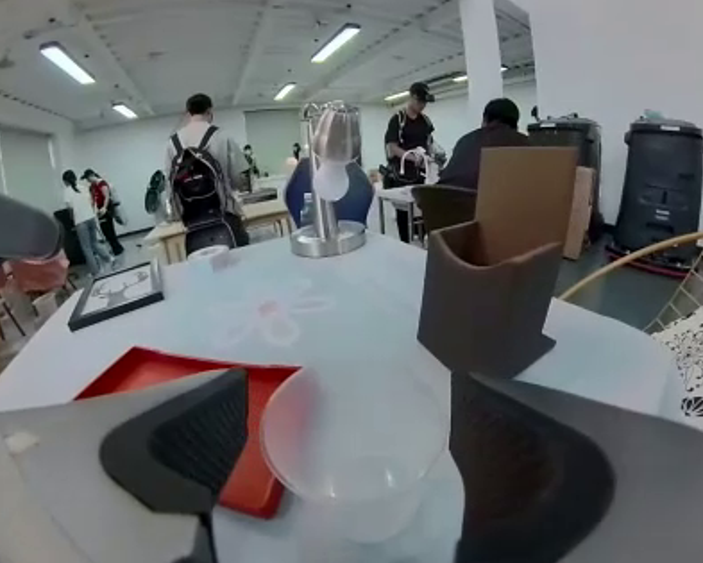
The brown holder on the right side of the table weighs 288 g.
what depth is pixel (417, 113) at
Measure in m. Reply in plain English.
In camera coordinates, pixel (417, 113) has a depth of 1.979 m.
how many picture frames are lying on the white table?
just one
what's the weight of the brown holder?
The brown holder weighs 288 g.
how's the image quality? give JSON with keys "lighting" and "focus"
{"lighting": "bright indoor overhead lights", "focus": "somewhat soft"}
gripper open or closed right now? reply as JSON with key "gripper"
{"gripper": "open"}
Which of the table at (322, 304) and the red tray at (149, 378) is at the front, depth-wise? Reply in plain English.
Looking at the table at (322, 304) and the red tray at (149, 378), the camera sits closer to the red tray.
